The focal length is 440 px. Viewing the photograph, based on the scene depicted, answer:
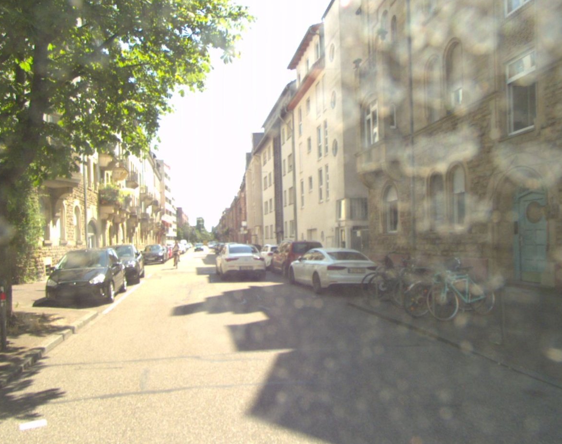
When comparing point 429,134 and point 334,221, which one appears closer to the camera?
point 429,134

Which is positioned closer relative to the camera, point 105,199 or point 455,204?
point 455,204

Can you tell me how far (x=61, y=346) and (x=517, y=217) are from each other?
11653 millimetres

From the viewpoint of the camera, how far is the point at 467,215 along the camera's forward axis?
552 inches

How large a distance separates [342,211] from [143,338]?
19609 mm

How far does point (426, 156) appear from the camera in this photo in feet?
53.5

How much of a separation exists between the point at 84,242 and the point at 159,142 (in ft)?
56.3

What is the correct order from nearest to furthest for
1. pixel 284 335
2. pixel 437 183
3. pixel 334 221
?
pixel 284 335 < pixel 437 183 < pixel 334 221

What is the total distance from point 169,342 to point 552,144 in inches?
379

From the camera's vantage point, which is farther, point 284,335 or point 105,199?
point 105,199

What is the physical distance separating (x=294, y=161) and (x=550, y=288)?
87.0 ft

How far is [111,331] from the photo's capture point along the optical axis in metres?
8.47

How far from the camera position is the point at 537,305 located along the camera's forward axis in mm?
9943

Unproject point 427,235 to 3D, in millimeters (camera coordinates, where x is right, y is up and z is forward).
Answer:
(5151, -510, 16203)

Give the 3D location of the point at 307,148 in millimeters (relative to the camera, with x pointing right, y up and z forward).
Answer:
(1727, 5234, 32439)

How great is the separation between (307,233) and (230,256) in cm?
1599

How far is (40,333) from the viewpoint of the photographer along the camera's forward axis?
24.6ft

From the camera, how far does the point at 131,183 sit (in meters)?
44.0

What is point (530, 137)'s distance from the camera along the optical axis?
11453mm

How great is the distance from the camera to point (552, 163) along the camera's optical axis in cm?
1079

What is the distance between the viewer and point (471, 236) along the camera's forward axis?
1375 cm

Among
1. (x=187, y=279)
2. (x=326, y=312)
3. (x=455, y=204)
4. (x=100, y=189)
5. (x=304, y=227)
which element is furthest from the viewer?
(x=304, y=227)

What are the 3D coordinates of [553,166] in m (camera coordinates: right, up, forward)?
(6.21, 1.23, 10.81)
